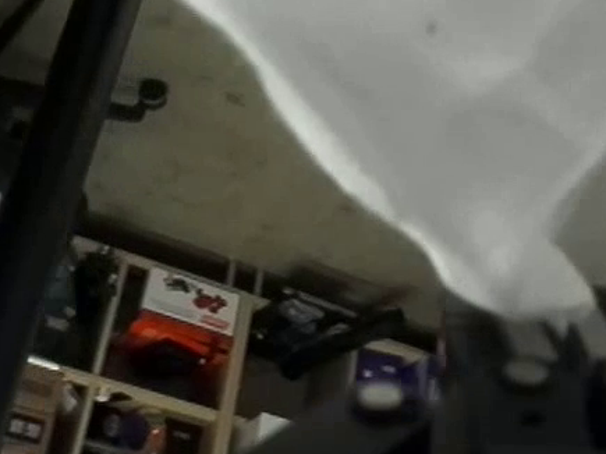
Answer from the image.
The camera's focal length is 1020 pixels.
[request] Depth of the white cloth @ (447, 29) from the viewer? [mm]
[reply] 173 mm
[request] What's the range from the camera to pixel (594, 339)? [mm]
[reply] 143 mm
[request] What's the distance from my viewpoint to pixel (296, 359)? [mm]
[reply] 3857 mm
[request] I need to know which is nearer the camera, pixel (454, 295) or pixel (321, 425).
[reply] pixel (321, 425)
